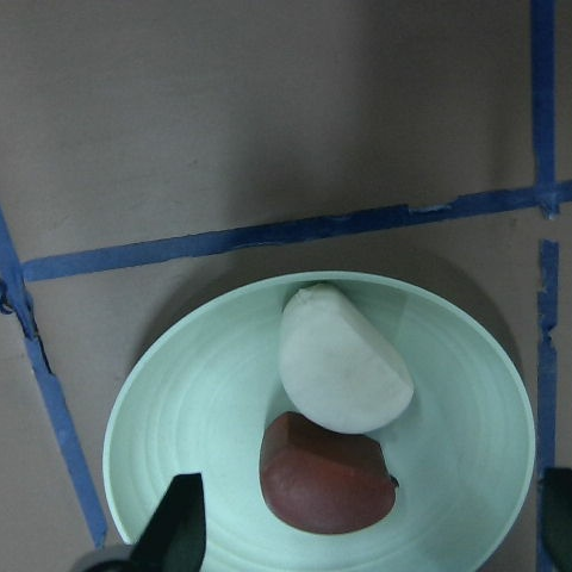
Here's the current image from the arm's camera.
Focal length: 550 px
Compared with the brown bun at (x=325, y=471), the jaws are further to the right in the image.
The way the white bun at (x=342, y=377) must go, vertically in the frame, to land at the brown bun at (x=325, y=471) is down.
